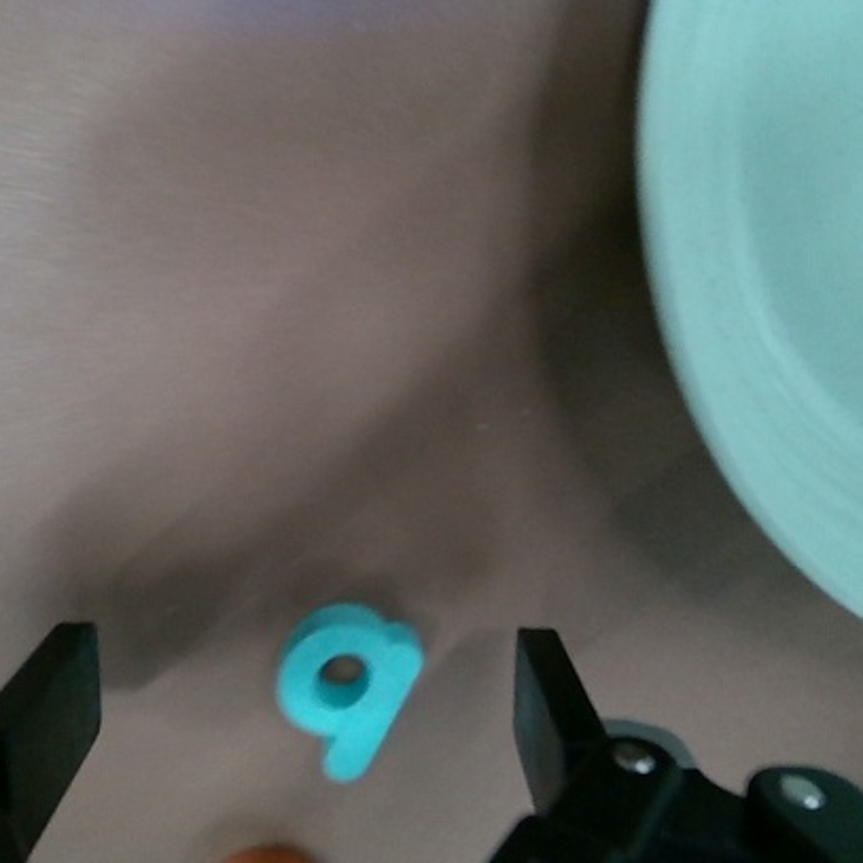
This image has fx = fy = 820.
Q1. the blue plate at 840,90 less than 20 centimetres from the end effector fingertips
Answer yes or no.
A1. yes

